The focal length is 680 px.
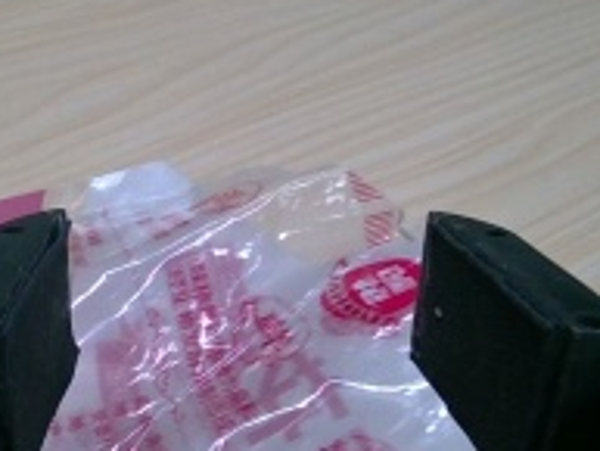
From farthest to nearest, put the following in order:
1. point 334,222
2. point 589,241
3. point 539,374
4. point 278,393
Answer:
point 589,241, point 334,222, point 278,393, point 539,374

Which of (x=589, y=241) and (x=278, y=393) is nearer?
(x=278, y=393)

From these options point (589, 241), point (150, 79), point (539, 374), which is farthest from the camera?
point (150, 79)

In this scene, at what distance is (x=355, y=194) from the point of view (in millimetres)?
183

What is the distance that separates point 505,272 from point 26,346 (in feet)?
0.19

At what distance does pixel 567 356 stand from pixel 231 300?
9.6 cm

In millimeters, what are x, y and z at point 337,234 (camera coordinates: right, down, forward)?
(9, 3, 178)

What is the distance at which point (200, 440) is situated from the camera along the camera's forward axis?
0.14 m

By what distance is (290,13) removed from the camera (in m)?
0.33

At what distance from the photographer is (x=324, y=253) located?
0.17 meters

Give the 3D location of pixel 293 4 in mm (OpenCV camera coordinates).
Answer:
(-4, -107, 338)

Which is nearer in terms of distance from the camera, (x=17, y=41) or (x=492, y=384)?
(x=492, y=384)

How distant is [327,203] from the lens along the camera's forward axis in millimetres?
178

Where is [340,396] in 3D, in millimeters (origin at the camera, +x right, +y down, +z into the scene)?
(9, 38, 152)

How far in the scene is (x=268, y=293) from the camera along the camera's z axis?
16.5 cm

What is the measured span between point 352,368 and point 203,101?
0.497ft

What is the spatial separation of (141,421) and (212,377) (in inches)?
0.74

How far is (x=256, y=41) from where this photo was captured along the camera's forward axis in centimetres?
30.9

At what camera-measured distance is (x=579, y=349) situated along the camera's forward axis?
0.07m

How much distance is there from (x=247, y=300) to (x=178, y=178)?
5.4 centimetres

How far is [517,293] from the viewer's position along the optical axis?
0.08 meters

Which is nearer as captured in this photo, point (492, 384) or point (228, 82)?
point (492, 384)

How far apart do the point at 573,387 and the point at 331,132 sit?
0.20 metres
